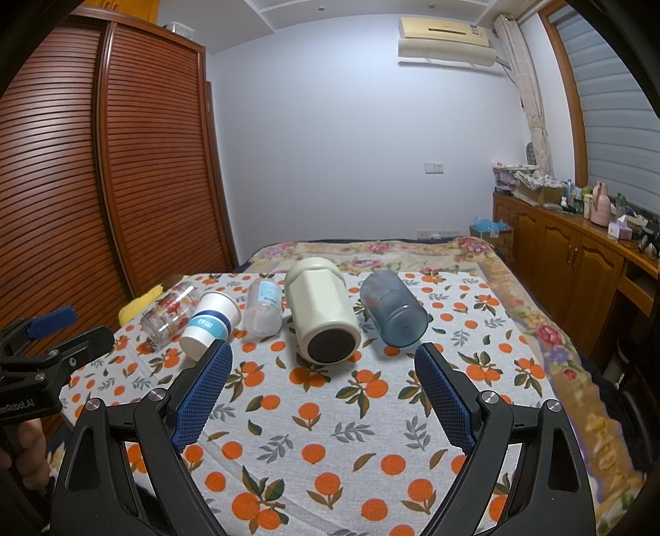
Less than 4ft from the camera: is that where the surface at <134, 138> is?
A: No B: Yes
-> B: Yes
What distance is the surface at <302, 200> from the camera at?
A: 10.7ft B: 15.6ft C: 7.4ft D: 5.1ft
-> C: 7.4ft
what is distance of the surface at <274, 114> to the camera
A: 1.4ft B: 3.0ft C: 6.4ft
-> C: 6.4ft
